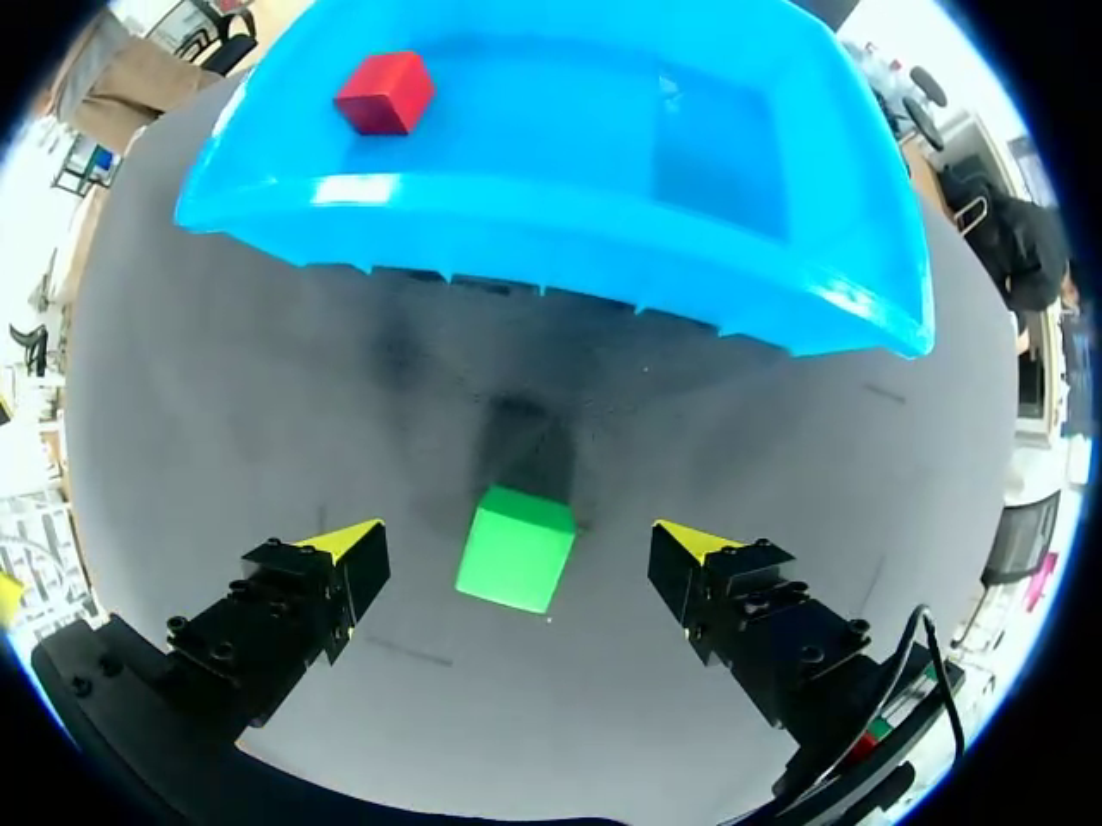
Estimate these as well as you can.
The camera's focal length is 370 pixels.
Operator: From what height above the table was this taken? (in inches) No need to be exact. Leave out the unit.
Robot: 5
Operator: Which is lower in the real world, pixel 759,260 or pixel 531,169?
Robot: pixel 531,169
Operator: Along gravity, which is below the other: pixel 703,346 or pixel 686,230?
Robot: pixel 703,346
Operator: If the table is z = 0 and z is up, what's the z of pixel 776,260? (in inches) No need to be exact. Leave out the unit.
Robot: 3
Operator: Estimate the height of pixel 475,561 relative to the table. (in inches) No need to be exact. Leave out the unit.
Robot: 1
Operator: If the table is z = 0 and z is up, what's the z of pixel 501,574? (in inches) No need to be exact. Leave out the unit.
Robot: 1
